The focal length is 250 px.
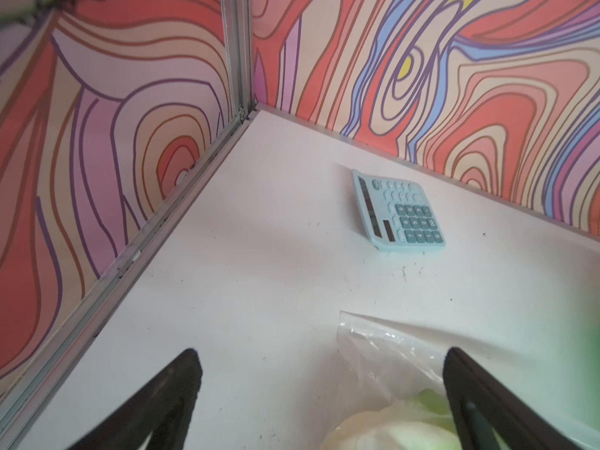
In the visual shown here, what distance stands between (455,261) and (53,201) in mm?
484

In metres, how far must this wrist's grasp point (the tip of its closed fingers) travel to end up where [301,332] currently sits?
0.209

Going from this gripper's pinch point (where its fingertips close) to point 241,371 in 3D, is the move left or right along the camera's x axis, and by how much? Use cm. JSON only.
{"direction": "left", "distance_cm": 6.6}

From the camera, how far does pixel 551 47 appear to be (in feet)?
0.994

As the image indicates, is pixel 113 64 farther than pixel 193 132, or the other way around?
pixel 193 132

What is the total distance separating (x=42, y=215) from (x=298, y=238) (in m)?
0.255

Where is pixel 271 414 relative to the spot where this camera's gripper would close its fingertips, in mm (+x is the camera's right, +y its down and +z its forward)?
(-34, 124, 158)

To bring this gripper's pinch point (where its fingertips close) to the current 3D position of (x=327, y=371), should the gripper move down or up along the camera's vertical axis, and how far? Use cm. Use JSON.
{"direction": "down", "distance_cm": 10.0}

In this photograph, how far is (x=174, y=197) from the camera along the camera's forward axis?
41.7cm

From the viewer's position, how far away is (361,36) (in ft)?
1.225

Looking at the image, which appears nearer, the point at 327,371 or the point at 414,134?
the point at 327,371

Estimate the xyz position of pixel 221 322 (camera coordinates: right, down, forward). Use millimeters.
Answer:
(-85, 100, 289)

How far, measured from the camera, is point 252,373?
0.879 feet

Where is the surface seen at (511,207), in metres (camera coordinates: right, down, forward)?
(0.398, -0.030, 0.439)

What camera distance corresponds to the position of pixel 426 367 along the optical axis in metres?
0.287

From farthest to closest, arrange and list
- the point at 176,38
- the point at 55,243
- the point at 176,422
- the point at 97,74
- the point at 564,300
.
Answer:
1. the point at 564,300
2. the point at 176,38
3. the point at 55,243
4. the point at 97,74
5. the point at 176,422

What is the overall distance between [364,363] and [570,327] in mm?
320

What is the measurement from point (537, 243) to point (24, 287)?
27.08 inches

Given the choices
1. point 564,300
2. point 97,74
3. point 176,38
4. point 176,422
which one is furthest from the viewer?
point 564,300

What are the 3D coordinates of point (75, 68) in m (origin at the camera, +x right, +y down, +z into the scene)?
(-0.193, -0.127, 0.235)

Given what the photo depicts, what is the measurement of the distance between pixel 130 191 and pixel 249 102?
27.2 centimetres

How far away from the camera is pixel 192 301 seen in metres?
0.297

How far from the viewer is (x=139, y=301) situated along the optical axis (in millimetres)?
291

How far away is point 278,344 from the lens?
0.284m

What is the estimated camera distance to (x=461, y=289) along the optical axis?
342mm

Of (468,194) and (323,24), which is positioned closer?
(323,24)

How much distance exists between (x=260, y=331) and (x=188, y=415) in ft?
0.662
